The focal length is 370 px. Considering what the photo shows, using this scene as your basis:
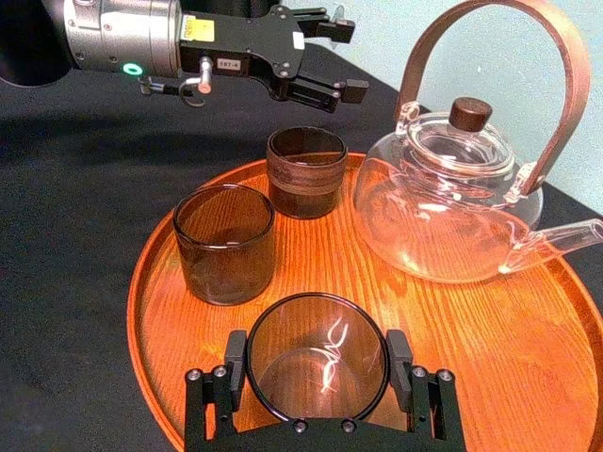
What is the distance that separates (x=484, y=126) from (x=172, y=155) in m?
0.314

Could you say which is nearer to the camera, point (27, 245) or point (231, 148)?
point (27, 245)

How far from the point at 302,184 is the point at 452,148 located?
120 millimetres

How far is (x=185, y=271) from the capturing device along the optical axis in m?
0.253

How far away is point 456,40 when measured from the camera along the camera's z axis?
49.7cm

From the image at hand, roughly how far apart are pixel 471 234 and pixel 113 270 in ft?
0.873

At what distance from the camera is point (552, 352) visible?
0.250 metres

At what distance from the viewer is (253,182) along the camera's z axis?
38.4cm

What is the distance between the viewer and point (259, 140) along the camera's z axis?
45.2cm

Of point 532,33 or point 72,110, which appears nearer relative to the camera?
point 532,33

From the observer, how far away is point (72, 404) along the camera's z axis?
8.20 inches

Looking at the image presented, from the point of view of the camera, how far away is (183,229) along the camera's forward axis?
0.256m

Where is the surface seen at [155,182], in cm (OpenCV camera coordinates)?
(-14.9, -5.0, 37.5)

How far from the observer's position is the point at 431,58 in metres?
0.544

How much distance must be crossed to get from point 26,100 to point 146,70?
331mm

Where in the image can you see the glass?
(317, 363)

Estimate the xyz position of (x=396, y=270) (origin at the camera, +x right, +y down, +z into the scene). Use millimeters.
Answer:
(75, 32, 300)

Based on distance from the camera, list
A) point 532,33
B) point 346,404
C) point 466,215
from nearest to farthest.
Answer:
point 346,404
point 466,215
point 532,33
